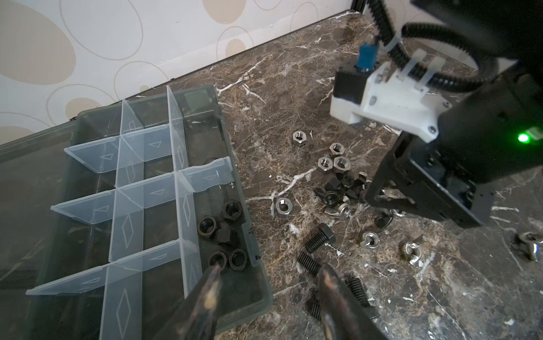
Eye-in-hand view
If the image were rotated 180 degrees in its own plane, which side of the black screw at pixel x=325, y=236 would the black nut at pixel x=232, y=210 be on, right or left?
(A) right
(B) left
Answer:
(A) right
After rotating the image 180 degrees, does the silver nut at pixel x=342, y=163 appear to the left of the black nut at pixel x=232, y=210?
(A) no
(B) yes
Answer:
(B) yes
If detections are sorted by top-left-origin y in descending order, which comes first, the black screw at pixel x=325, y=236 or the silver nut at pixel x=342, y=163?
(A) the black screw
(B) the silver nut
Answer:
(A) the black screw
